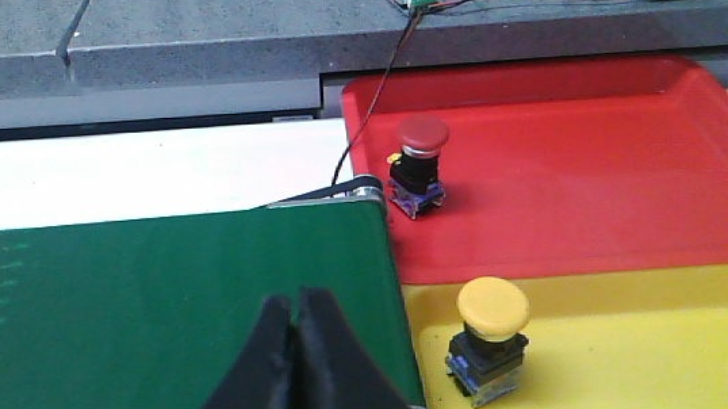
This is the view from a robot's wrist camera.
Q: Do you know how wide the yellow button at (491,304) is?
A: 3.6 centimeters
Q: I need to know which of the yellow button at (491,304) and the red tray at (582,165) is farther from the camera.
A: the red tray
